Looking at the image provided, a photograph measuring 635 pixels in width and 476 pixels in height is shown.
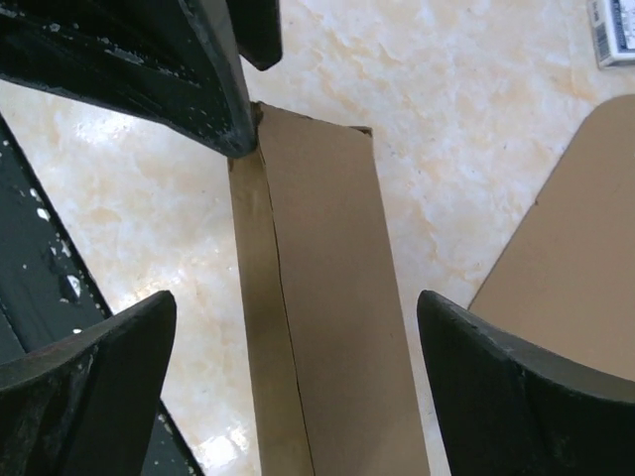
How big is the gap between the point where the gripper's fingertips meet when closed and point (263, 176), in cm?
4.4

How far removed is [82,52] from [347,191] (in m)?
0.09

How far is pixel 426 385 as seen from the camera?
0.36m

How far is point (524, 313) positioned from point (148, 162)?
342 millimetres

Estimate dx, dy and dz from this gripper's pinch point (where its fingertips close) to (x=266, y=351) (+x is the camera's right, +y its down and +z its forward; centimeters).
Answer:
(-1.1, 1.8, 0.0)

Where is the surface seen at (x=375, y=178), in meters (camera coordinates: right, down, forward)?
(0.024, -0.024, 0.175)

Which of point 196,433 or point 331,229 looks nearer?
point 331,229

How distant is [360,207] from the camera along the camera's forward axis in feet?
0.54

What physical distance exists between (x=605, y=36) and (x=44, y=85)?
46.2 cm

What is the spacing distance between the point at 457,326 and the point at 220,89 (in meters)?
0.09

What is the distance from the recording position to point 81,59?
4.27 inches

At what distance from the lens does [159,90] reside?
116 mm

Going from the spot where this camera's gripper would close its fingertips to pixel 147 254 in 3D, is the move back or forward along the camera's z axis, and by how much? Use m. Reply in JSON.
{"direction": "forward", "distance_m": 0.189}

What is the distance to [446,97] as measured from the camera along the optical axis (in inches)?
15.09

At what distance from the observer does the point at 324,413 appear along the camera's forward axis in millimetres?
137

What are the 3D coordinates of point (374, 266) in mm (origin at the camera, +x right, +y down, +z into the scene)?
(22, 11, 164)

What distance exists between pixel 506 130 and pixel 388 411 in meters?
0.32

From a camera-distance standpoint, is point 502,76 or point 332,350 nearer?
point 332,350

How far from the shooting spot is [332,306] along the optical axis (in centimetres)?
14.6

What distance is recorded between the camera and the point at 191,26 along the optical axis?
0.09 meters

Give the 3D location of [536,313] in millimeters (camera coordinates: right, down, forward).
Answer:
(190, 66, 375)

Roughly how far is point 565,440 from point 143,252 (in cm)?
32.5

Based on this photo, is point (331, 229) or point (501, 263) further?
point (501, 263)

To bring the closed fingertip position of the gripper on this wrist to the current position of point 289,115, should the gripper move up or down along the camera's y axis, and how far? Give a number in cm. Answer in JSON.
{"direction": "up", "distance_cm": 6.3}

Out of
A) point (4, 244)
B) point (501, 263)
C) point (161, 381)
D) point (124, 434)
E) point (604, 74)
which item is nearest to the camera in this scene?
point (124, 434)

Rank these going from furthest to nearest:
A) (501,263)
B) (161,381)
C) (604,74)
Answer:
(604,74) → (501,263) → (161,381)

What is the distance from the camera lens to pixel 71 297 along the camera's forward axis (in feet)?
1.07
